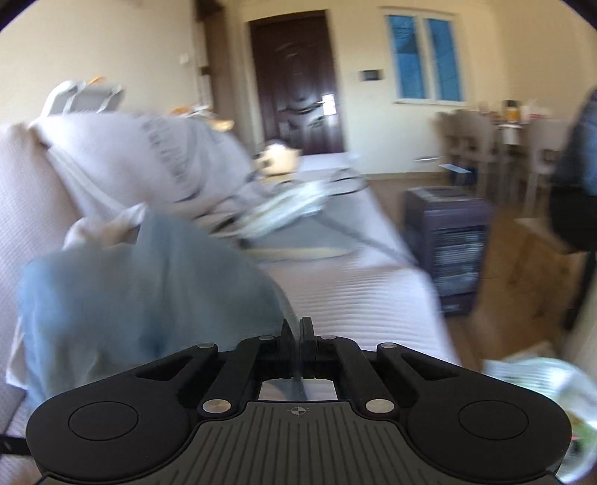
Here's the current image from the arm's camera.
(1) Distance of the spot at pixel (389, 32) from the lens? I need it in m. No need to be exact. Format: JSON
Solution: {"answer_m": 2.41}
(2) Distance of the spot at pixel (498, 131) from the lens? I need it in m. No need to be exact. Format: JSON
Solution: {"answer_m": 1.72}
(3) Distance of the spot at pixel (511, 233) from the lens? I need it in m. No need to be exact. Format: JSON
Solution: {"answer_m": 1.46}
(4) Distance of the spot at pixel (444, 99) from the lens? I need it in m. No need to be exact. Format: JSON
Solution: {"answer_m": 2.72}
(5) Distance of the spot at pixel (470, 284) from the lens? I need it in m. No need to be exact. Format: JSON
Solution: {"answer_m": 0.82}
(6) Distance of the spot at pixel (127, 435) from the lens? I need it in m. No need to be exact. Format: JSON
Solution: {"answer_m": 0.04}
